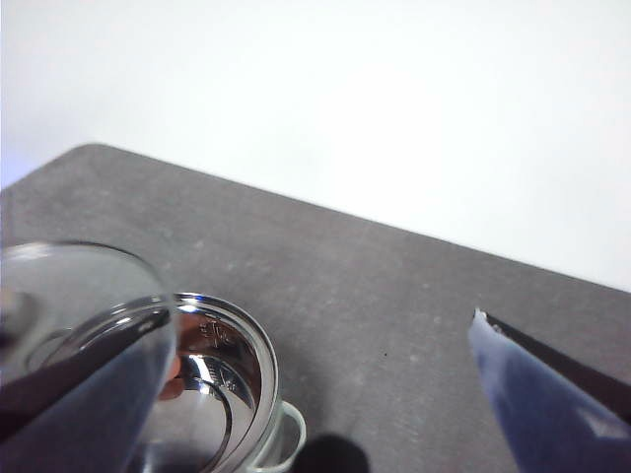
### If you measured straight from the spot at (378, 310) to the spot at (599, 219) with a ruler, what would you get?
37.5 cm

### Does the spot at (486, 426) appear closer to the camera than the spot at (599, 219) in this picture?
Yes

### Depth to the spot at (505, 92), please.
63.7 cm

### Next, the distance between the spot at (505, 92) and the spot at (101, 428).
67.0 cm

